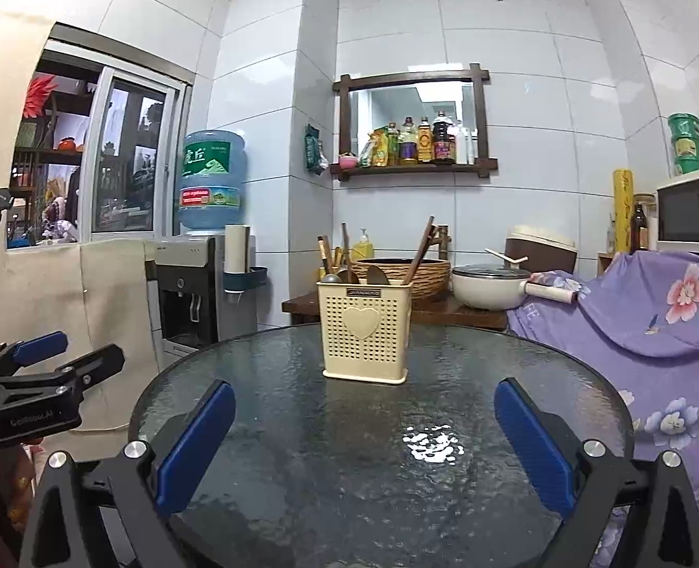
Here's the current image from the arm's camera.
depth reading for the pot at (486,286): 93.6 centimeters.
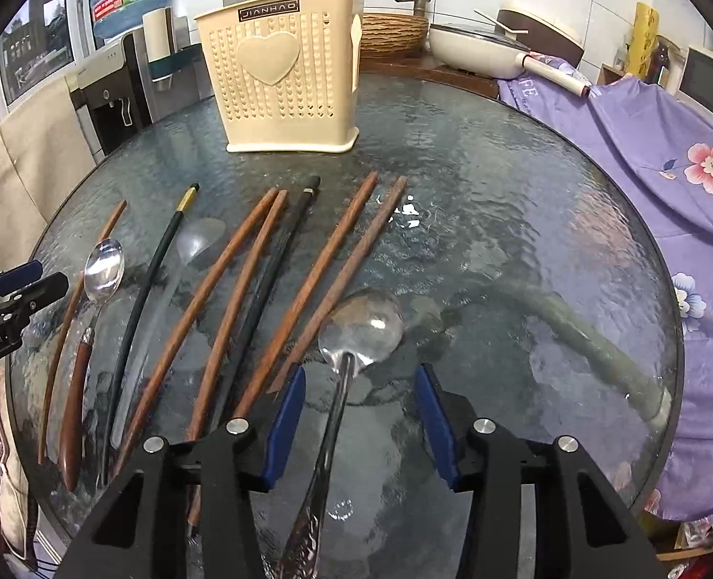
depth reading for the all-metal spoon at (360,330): 13.1 centimeters.
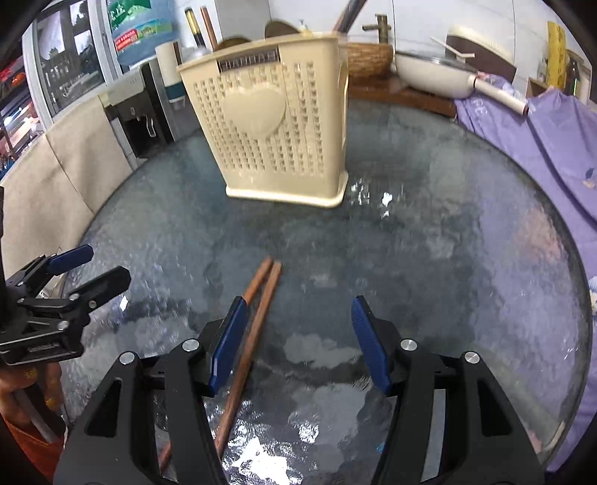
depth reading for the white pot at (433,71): 42.0 centimeters.
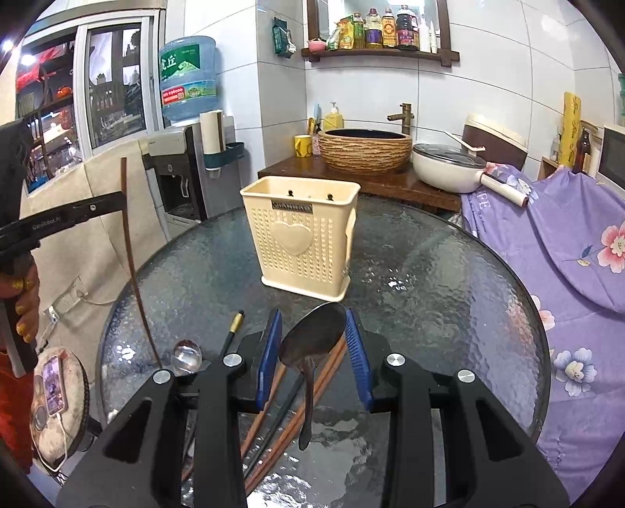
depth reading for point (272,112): 93.6 centimeters.
